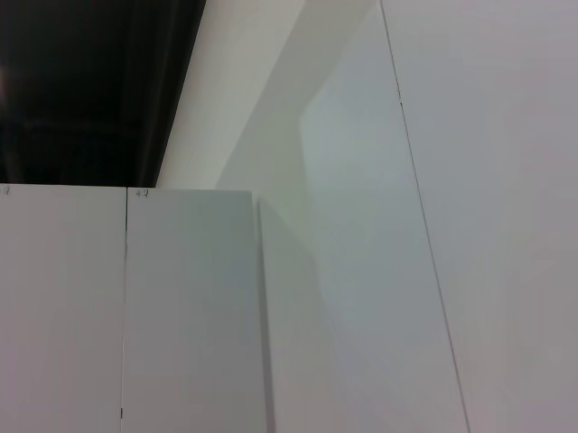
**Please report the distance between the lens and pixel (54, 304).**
123.3 cm

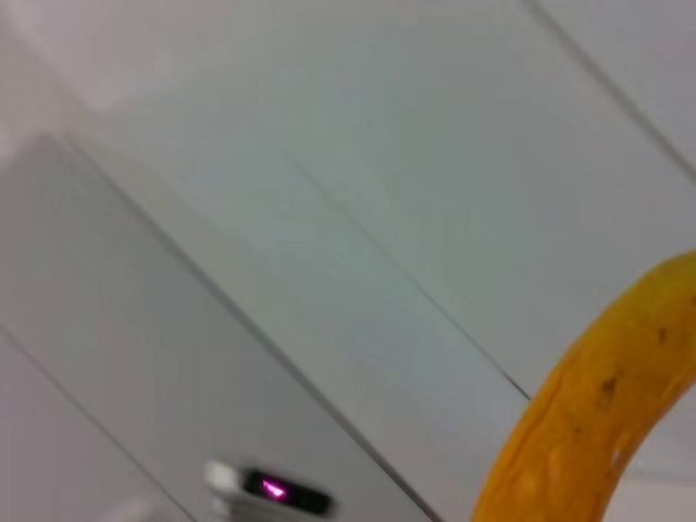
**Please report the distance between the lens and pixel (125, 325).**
116.2 cm

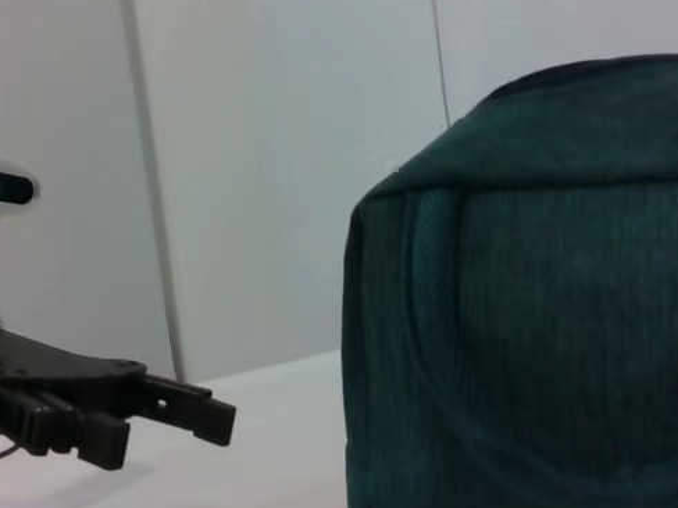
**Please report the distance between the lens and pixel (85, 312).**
133.8 cm

